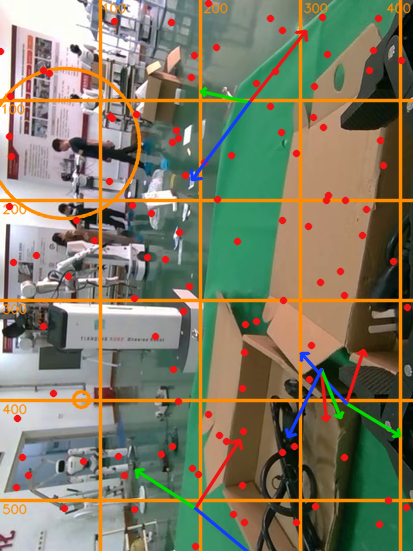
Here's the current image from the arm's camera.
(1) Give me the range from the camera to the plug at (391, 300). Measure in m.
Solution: 0.26 m.
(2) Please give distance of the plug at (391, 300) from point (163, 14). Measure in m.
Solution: 6.51 m.
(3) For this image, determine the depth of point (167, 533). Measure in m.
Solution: 3.56 m.
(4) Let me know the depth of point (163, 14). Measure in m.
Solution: 5.25 m.
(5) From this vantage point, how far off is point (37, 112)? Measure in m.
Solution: 6.02 m.
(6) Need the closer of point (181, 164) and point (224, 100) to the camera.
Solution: Point (224, 100).
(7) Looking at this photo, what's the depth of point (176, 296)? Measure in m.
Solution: 2.85 m.
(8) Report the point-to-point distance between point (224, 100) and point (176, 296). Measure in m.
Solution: 1.74 m.
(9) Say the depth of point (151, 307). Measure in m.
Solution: 2.72 m.
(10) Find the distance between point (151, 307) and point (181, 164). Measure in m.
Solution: 2.03 m.
